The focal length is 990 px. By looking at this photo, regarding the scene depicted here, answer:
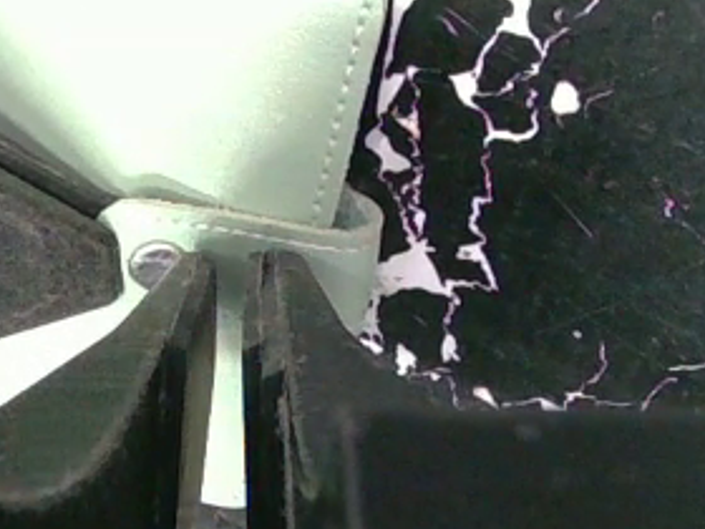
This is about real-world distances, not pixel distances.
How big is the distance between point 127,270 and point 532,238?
0.061 m

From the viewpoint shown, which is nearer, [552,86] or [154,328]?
[154,328]

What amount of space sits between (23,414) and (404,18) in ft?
0.265

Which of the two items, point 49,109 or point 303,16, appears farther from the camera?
point 49,109

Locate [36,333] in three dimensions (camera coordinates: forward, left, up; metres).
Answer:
(0.160, 0.052, -0.011)

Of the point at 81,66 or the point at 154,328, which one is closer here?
the point at 154,328

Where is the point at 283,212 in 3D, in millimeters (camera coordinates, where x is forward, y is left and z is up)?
(147, 10, 8)

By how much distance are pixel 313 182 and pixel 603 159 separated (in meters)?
0.040

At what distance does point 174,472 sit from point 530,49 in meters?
0.072

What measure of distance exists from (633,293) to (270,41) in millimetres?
63

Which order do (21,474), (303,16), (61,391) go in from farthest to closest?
1. (303,16)
2. (61,391)
3. (21,474)

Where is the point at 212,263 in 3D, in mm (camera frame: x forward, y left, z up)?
(149, 21, 0)

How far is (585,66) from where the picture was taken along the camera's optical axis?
0.435 ft

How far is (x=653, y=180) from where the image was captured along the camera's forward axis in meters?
0.137

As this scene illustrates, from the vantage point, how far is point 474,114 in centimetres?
14.2

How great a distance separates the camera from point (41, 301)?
0.143 m

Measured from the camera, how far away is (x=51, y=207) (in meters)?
0.141

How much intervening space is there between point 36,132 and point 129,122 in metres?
0.019

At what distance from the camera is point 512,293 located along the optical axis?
0.154 m

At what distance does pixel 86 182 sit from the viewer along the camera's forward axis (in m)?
0.154

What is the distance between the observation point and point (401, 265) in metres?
0.159

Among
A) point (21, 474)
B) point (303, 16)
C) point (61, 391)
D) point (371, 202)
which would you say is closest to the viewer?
point (21, 474)

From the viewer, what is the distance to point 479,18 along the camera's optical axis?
135 mm
